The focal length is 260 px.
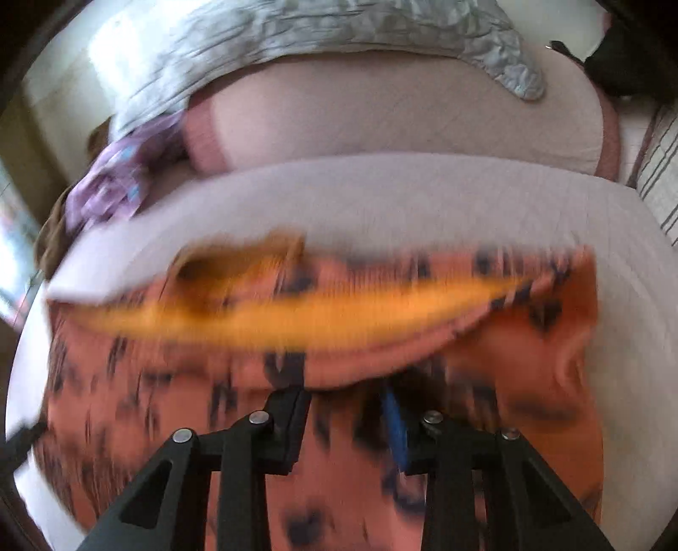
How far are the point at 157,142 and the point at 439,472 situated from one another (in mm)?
503

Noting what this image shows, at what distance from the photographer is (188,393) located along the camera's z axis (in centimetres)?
11.9

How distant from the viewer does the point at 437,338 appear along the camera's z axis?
0.105 meters

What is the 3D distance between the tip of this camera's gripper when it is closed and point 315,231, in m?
0.121

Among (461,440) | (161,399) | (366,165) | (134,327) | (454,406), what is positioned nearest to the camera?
(461,440)

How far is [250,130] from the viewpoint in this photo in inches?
11.28

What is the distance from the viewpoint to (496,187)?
22.2 centimetres

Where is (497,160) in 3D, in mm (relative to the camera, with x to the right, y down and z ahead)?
(203, -178, 263)

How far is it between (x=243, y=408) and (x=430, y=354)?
94 millimetres

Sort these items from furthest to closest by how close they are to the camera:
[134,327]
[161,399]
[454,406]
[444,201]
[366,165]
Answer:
[366,165]
[444,201]
[134,327]
[161,399]
[454,406]

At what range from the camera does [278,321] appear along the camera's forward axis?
0.128 metres

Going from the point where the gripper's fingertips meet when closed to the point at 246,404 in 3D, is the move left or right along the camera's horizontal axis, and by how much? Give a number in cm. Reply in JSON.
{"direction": "left", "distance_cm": 5.0}

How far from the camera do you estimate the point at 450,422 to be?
7.0 centimetres

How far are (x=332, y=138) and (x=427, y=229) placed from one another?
199 millimetres

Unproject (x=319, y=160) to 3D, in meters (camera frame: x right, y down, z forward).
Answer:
(-0.031, -0.170, 0.293)

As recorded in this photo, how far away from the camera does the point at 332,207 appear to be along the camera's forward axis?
0.736 feet

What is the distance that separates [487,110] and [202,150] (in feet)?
1.364

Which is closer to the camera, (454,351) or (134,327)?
(454,351)

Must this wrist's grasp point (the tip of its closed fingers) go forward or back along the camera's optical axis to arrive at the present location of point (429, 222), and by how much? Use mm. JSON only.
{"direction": "forward", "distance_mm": 68}

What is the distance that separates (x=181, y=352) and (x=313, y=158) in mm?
279

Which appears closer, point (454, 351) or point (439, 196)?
point (454, 351)

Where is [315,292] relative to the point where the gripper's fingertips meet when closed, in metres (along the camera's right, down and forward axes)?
(-0.016, -0.038, 0.005)

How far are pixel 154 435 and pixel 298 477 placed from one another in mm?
95

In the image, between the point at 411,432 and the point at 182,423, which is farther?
the point at 182,423

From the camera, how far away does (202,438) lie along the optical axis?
66 millimetres

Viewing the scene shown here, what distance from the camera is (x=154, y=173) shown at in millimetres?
317

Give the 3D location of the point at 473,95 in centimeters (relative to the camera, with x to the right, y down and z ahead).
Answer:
(16.2, -25.1, 22.0)
